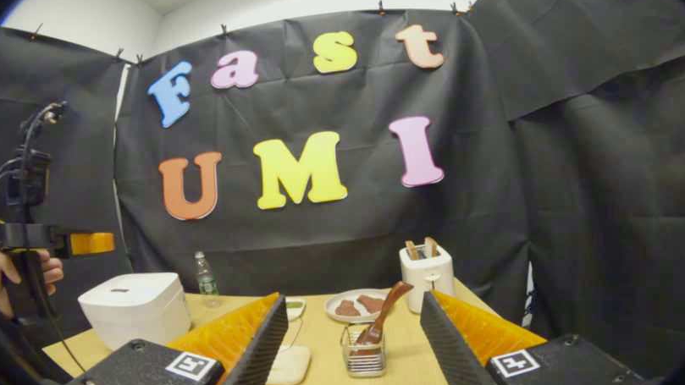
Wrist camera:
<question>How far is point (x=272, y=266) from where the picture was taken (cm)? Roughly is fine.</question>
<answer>102</answer>
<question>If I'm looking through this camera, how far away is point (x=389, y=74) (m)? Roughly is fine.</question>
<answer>1.07</answer>
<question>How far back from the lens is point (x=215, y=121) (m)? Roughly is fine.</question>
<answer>1.08</answer>
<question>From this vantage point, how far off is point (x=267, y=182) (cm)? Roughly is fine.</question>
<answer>106</answer>
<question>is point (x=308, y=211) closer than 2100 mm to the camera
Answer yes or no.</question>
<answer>Yes</answer>
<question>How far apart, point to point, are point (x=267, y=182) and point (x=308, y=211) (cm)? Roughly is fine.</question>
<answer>22</answer>
